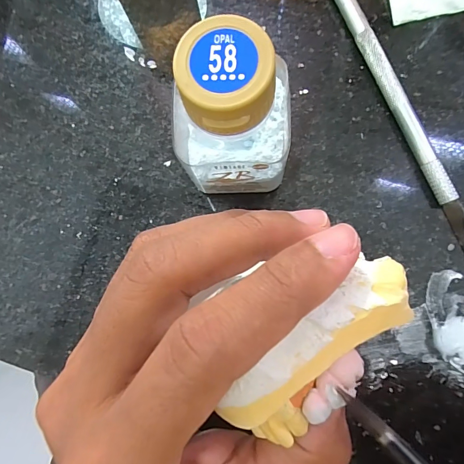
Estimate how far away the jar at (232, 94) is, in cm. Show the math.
Edge pixels: (232, 14), (231, 193)
Physical size ≈ 6.7 cm
Size in pixels = sqrt((232 - 231)^2 + (193 - 14)^2) = 179 px
Focal length ≈ 350 px
Distance from the camera = focal length * physical size / size in pixels = 350 * 6.7 / 179 = 13.1 cm
